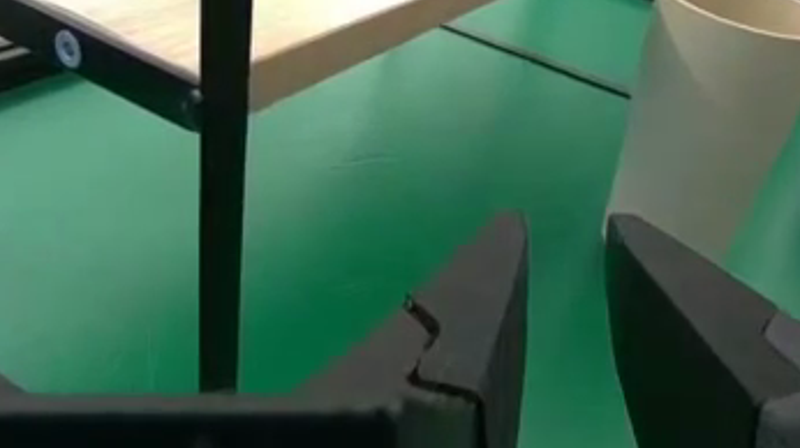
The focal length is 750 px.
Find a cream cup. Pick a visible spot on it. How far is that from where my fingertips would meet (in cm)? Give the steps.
Where the fingertips would meet: pixel (570, 244), depth ≈ 11.0 cm
Cream cup: pixel (727, 130), depth ≈ 30.7 cm
Ahead = object depth - fingertip depth = 30.7 - 11.0 = 19.7 cm
Right of the fingertips ≈ 8.3 cm
Down from the fingertips ≈ -1.2 cm
Total distance = √(ahead² + right² + down²) = √(19.7² + 8.3² + (-1.2)²) = 21.4 cm
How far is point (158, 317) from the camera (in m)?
0.270
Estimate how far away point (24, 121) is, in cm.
36.3
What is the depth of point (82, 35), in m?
0.138
